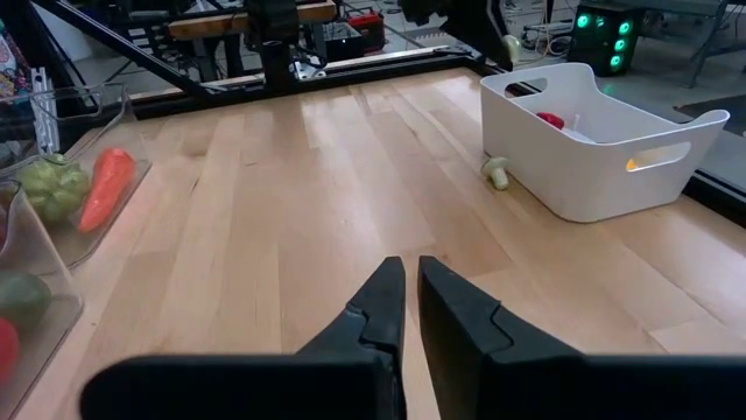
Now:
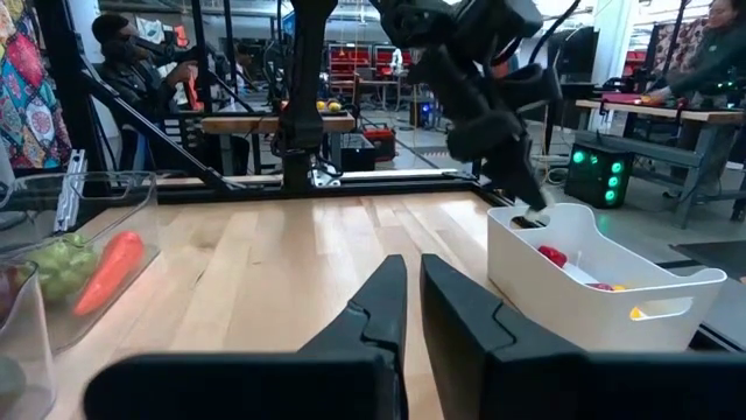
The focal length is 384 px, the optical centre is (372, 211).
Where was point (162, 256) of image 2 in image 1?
[155, 168]
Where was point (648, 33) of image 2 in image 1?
out of view
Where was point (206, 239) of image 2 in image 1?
[196, 148]
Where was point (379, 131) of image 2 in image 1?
[365, 17]
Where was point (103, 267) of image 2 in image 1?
[96, 185]
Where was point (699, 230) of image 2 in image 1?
[708, 87]
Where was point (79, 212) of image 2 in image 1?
[61, 136]
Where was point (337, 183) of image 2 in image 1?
[322, 74]
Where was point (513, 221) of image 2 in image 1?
[507, 89]
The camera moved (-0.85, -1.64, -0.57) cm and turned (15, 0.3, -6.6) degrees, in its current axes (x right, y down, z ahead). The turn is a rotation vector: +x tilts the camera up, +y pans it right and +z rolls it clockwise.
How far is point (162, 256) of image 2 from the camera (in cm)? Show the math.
Same point in image 1: (155, 168)
Lens distortion: small
Corrected for the turn = (155, 168) rotated by (-15, -0.3, 6.6) degrees = (154, 244)
Parallax in y = 244 − 256 = -12 px
Pixels from centre = 244 − 211 = 33 px
Depth = (focal length × move down − pixels from centre × move ahead) ÷ parallax = (384 × (-1.64) − 33 × (-0.57)) ÷ (-12) = (-629.76 − (-18.81)) ÷ (-12) = -610.95 ÷ (-12) = 50.9 cm
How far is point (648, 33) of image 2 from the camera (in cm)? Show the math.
Same point in image 1: out of view, so can't triangulate
Estimated depth ≈ 398.7 cm
